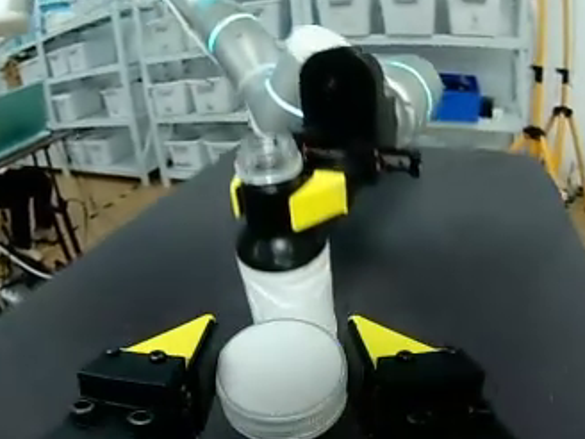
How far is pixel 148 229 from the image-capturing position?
1.839 feet

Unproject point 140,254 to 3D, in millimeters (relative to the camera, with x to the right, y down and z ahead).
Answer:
(-214, 51, 498)

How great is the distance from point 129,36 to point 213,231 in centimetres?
232.6

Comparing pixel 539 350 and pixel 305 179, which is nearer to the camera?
pixel 305 179

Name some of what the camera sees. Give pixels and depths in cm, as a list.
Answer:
- bottle (288,259): 23.1 cm
- cap (284,379): 8.8 cm

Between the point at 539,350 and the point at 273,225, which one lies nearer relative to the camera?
the point at 273,225

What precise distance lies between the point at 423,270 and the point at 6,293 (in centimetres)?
142.5

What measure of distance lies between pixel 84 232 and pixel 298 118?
1993mm

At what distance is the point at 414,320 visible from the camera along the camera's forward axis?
1.122 ft

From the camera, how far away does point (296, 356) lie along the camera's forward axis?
9.4 cm

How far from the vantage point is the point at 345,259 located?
44.5 cm

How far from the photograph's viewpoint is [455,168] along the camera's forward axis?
649 mm

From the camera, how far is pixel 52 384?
28.9 centimetres

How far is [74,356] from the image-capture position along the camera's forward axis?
32.7 cm

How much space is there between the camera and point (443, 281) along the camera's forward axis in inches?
15.23

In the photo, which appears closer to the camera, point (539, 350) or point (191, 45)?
point (539, 350)

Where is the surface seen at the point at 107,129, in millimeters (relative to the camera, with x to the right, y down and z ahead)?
(-1534, -727, 2792)

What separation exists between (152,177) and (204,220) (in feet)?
7.606
